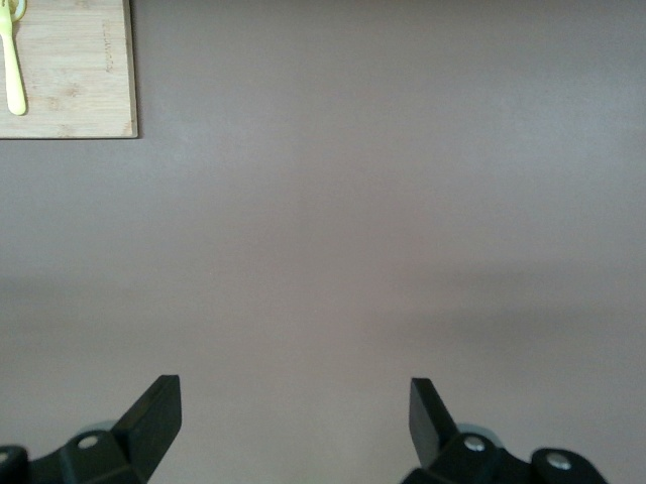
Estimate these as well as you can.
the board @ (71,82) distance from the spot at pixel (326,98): 36.0 centimetres
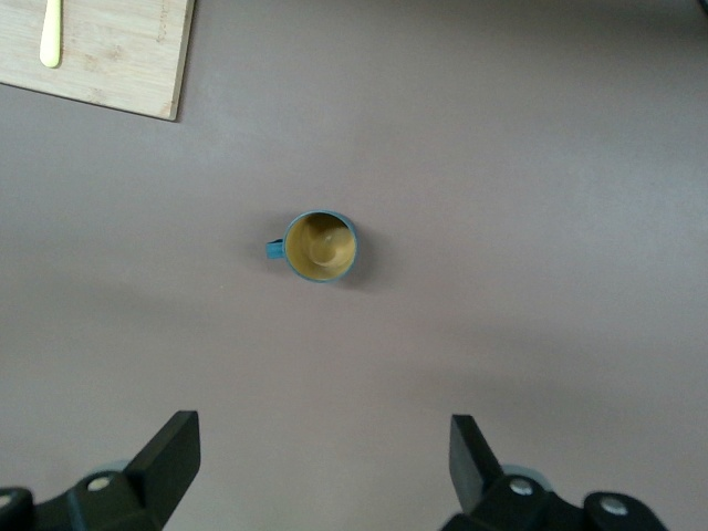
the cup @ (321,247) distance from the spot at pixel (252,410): 25.6 centimetres
